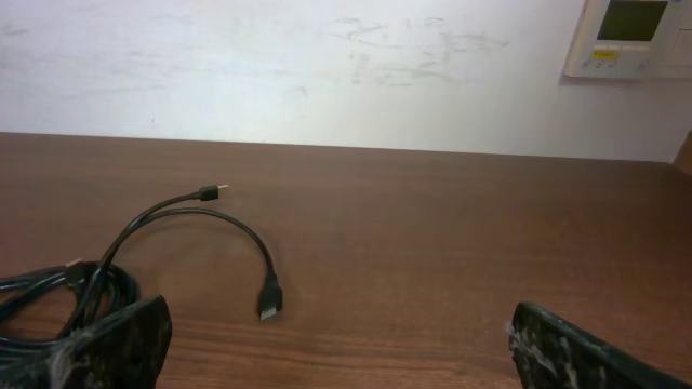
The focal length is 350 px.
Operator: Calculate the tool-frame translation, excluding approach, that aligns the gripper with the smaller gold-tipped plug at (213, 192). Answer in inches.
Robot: left 7 inches, down 5 inches
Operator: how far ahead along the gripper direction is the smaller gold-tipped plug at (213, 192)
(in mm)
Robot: ~339 millimeters
